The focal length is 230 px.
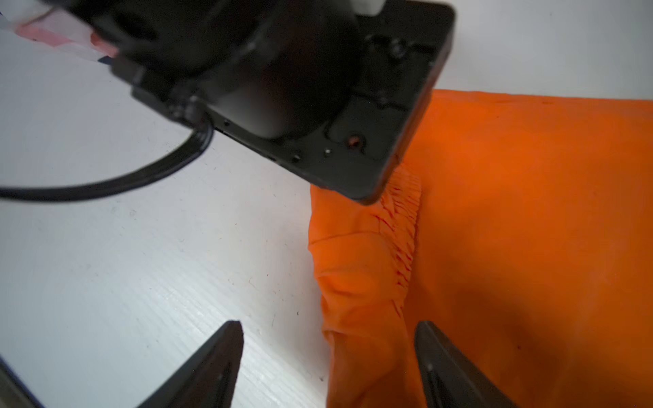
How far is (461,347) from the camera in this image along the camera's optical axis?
167mm

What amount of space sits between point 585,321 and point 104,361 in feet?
1.102

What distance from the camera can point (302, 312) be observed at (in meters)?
0.163

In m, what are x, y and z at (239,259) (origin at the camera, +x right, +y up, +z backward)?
(-0.063, -0.039, -0.166)

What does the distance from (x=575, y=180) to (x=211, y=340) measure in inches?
11.21

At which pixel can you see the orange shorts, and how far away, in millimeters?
[530,212], 186 millimeters

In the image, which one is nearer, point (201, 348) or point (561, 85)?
point (201, 348)

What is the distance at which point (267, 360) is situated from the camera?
0.506ft

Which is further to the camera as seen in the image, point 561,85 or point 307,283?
point 561,85

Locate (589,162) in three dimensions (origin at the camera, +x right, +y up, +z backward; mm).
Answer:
(232, 33, -201)

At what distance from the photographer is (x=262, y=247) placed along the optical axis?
0.555ft

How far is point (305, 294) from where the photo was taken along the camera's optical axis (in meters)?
0.166

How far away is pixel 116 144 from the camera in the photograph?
0.571 ft

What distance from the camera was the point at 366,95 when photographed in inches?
3.05

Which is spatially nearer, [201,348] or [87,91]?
[201,348]

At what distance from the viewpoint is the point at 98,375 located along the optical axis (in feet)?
0.469

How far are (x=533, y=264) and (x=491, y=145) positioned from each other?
3.76 inches

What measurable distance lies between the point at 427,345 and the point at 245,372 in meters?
0.125
